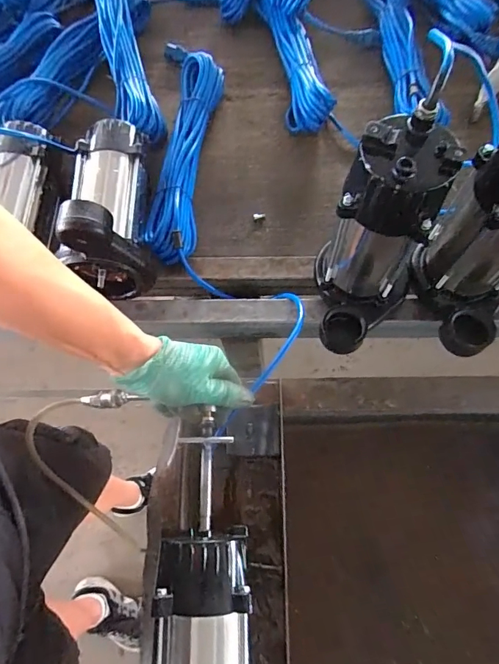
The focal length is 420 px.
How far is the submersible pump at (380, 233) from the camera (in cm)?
45.2
